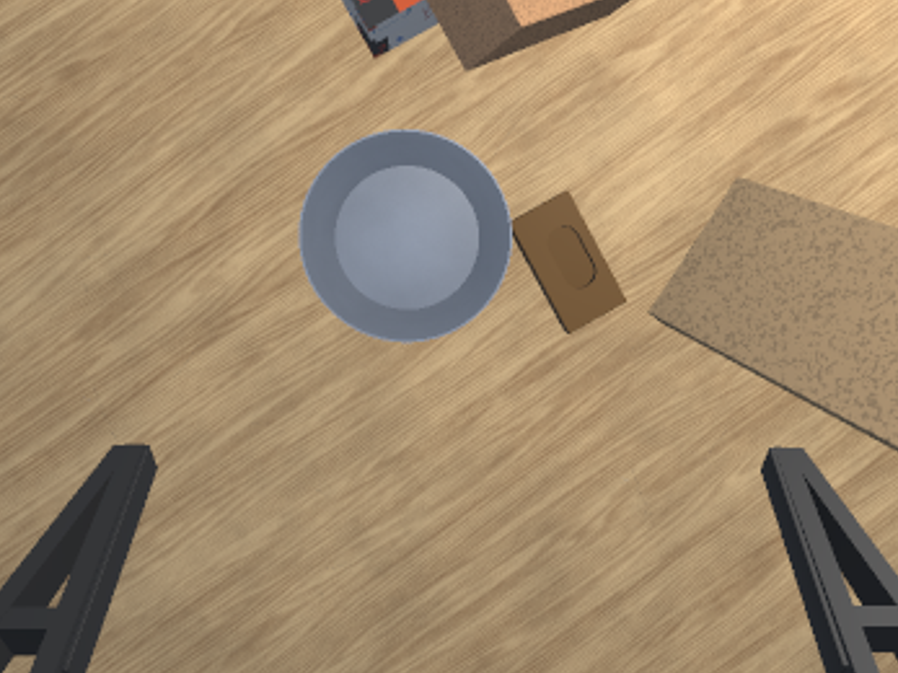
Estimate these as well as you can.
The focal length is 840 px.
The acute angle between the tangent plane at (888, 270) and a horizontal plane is 56°.
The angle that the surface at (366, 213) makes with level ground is 0°.
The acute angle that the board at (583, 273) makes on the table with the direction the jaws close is 60°.
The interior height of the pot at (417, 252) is 0.061m.
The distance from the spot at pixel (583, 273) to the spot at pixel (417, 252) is 0.106m.
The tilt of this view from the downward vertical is 6°.
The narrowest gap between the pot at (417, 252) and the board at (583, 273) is 0.014m.
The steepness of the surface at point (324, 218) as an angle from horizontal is 76°.
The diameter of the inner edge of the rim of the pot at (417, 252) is 0.116m.
